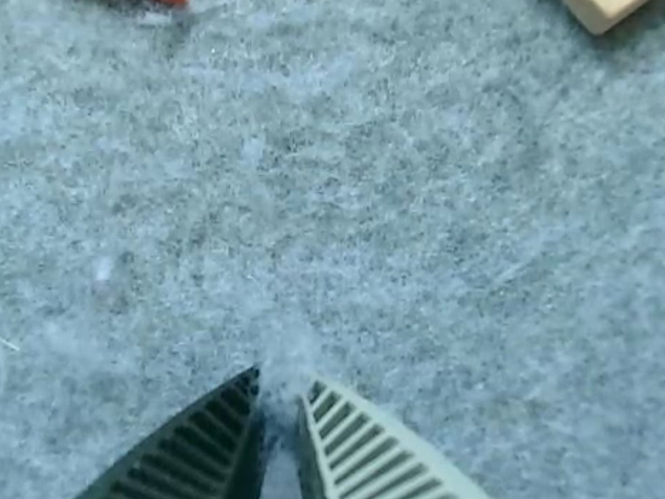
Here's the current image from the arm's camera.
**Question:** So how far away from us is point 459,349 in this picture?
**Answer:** The camera is 13.0 centimeters from point 459,349.

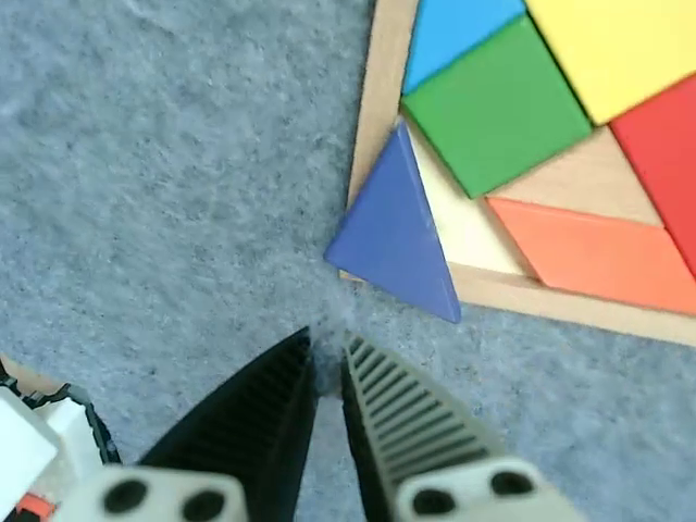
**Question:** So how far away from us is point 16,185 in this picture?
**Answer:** The camera is 17.8 centimeters from point 16,185.

